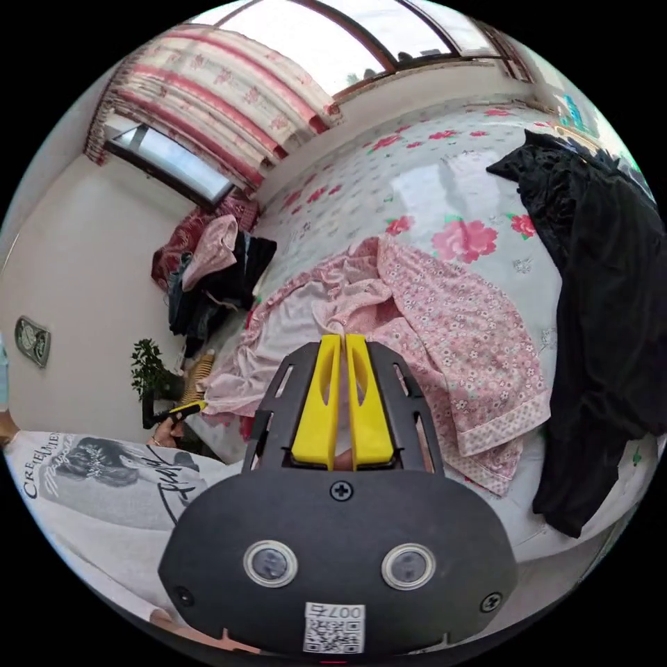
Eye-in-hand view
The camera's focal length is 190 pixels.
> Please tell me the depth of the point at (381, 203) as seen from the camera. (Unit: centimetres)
49.4 centimetres.
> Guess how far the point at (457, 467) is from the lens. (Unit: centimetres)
18.0 centimetres.
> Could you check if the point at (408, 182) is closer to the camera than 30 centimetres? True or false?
False.
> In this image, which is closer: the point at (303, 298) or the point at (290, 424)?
The point at (290, 424).
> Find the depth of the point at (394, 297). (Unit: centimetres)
30.8 centimetres.
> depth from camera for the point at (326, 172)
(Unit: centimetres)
93.4 centimetres.
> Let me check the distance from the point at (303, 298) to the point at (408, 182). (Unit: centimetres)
48.8 centimetres.
